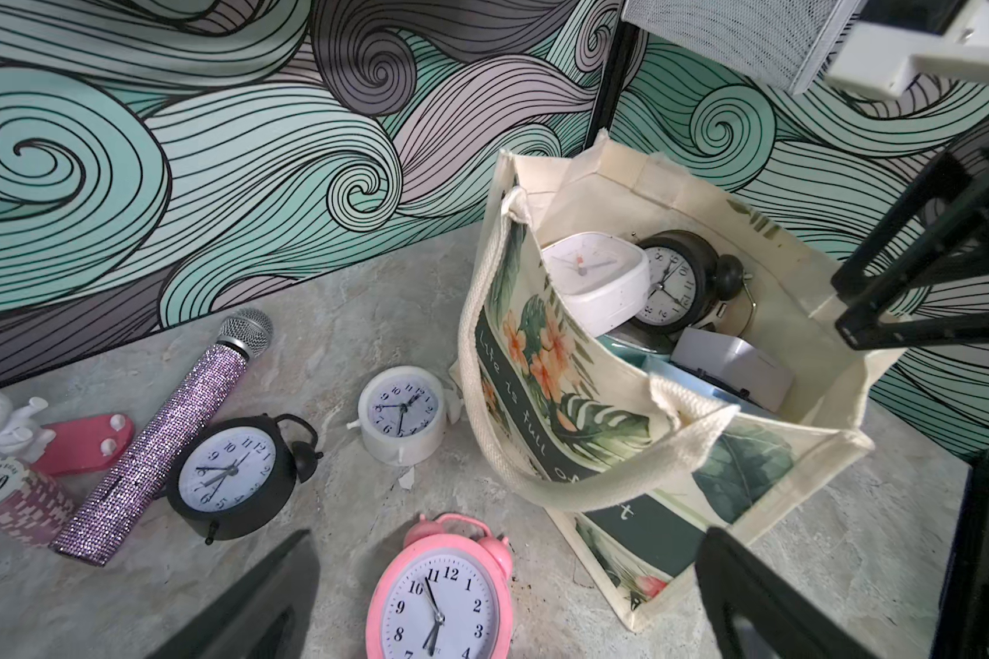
Input: Ranking the objects by how close they appear to the image's bottom edge, closest first, does the pale square alarm clock @ <594, 267> rank above the glittery microphone?
Output: no
Input: If this photo were rotated a quarter turn clockwise, would the pink round alarm clock @ <439, 611> end up below or above the glittery microphone?
Output: below
Input: If you stood where the camera is, facing the same way, which way, right or left, would you turn your head to look straight at the glittery microphone?
Output: left
Input: If the camera were centred on the pale square alarm clock @ <594, 267> and should pan to centre the pink round alarm clock @ <439, 611>, which pan direction would be an error, left or right?
Output: right
